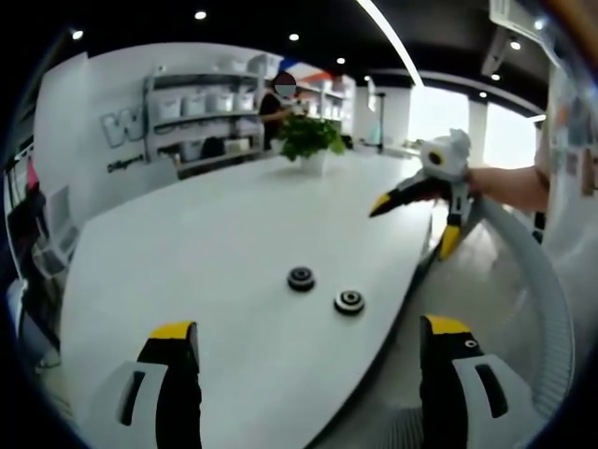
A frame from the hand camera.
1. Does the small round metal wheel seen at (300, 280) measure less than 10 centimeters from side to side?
yep
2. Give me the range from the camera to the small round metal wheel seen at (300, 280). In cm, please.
29.9 centimeters
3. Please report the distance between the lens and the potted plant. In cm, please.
85.0 centimeters
